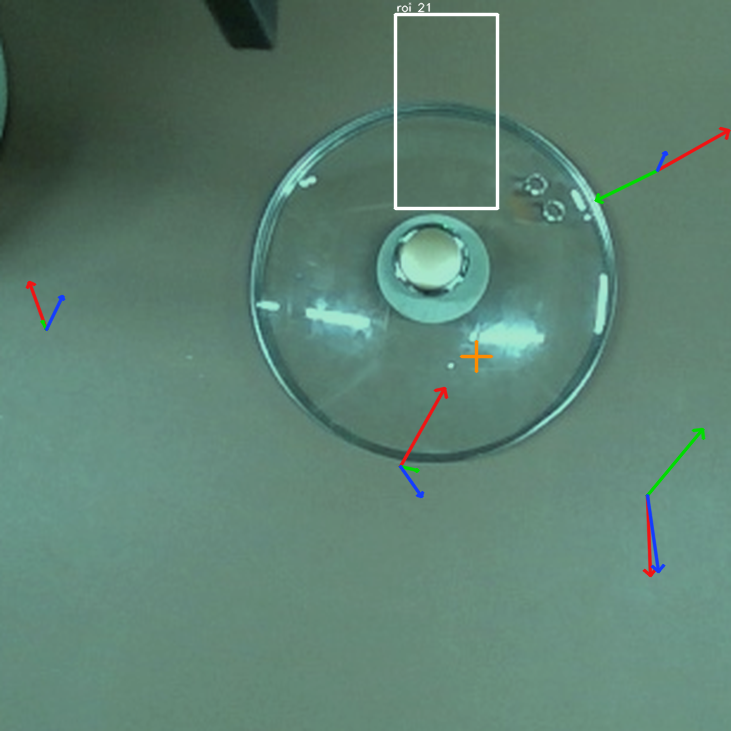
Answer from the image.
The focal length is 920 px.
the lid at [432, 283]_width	238mm
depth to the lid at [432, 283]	556mm
